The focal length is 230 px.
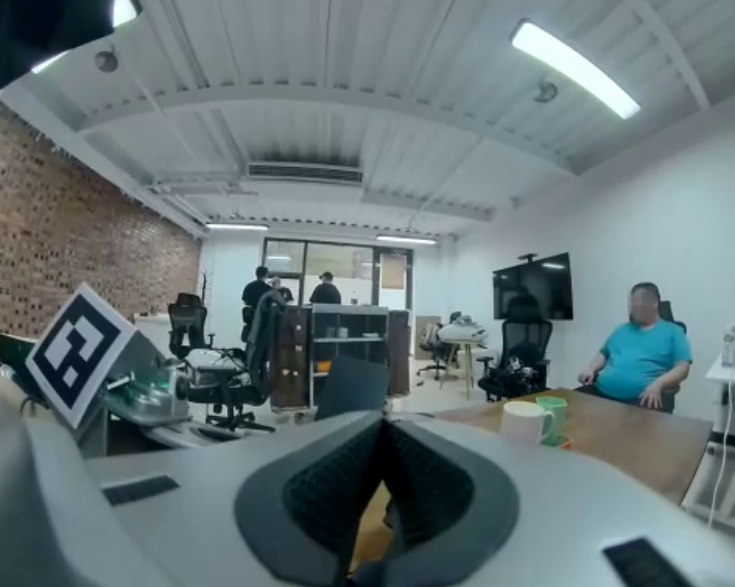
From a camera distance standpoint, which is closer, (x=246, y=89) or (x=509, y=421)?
(x=509, y=421)

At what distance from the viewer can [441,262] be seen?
4341 mm

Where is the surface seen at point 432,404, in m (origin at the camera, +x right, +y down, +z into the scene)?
(0.723, 1.264, 2.463)

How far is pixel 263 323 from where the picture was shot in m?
1.66

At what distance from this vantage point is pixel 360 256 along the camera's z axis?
4257 millimetres

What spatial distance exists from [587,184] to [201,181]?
4982 mm

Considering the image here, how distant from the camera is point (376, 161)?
2638 mm

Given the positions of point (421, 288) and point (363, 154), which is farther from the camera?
point (421, 288)

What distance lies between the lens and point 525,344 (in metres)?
2.23

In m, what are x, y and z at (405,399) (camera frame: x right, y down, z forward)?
(0.443, 1.263, 2.626)

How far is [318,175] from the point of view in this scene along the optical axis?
8.631 ft

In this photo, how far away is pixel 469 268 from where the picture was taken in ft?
12.94

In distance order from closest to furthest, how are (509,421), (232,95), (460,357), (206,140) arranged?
(509,421)
(232,95)
(206,140)
(460,357)

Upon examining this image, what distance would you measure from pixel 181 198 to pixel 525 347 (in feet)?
17.57

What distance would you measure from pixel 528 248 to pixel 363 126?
266.0 cm

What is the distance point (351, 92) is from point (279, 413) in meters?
2.78

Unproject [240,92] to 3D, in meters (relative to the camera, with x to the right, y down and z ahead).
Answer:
(-1.114, -1.705, 1.517)

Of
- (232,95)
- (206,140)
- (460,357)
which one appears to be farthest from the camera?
(460,357)

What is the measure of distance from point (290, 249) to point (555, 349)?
443.0 cm

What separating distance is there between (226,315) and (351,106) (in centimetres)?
391.4

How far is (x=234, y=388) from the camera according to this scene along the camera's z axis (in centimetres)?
139.5

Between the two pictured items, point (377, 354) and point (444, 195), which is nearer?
point (377, 354)

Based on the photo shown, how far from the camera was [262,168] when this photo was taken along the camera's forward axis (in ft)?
8.22
